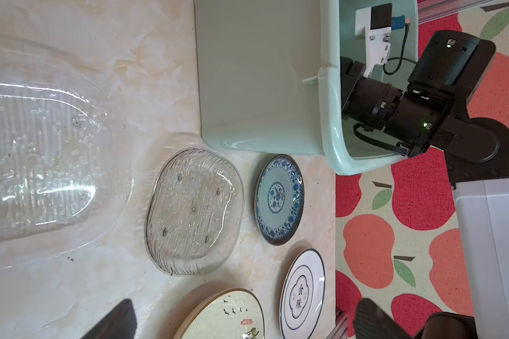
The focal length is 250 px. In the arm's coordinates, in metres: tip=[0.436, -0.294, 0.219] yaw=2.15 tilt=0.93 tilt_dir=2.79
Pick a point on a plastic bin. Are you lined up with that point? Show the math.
Plastic bin: at (277, 3)
Spot straight below the gripper: (83, 232)
Error right in the picture ≈ 0.105 m
Error up in the picture ≈ 0.190 m
Picture right, in the arm's axes = (cos(yaw), sin(yaw)) = (cos(2.15), sin(2.15)) = (-0.547, 0.837)
Picture up, in the arm's axes = (-sin(yaw), cos(yaw)) = (-0.837, -0.547)
Move = error right * picture right + error up * picture up = 0.105 * (-0.547, 0.837) + 0.190 * (-0.837, -0.547) = (-0.216, -0.016) m
Target = tip + move = (0.436, -0.294) + (-0.216, -0.016) = (0.220, -0.310) m
Distance to move = sqrt((-0.216)^2 + (-0.016)^2) = 0.217 m
Lined up (within 0.02 m)? 0.217 >= 0.02, so no
